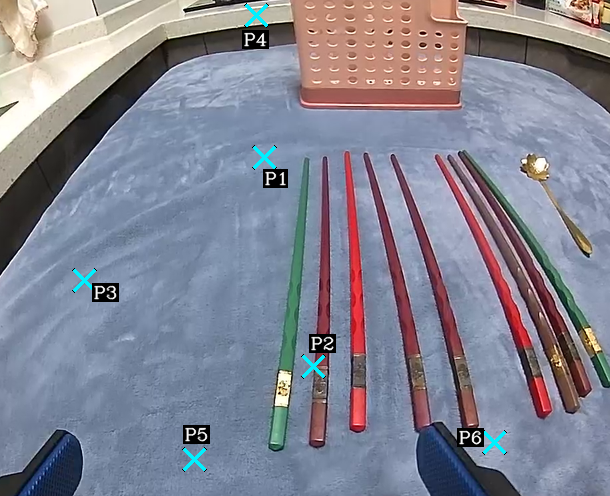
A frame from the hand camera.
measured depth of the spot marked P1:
0.36 metres
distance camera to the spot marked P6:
0.17 metres
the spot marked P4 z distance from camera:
0.75 metres
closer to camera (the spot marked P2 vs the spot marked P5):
the spot marked P5
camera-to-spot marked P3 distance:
0.26 metres
